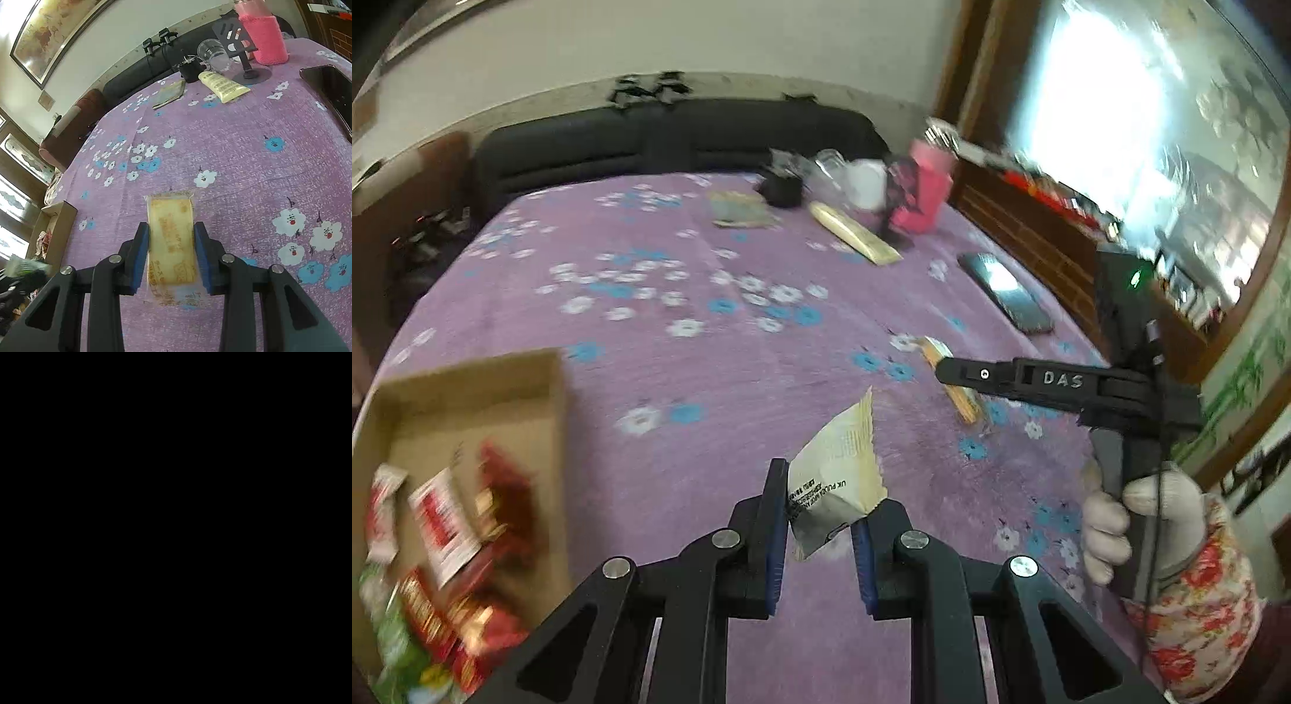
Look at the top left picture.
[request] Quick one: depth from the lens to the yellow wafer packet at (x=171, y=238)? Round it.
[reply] 0.11 m.
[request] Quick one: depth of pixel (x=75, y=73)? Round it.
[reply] 1.45 m.
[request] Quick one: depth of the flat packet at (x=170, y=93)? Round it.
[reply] 0.38 m.
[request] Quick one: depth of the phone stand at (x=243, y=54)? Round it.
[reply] 0.23 m.
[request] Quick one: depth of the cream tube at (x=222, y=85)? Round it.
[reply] 0.25 m.
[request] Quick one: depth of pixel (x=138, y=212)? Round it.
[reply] 0.20 m.
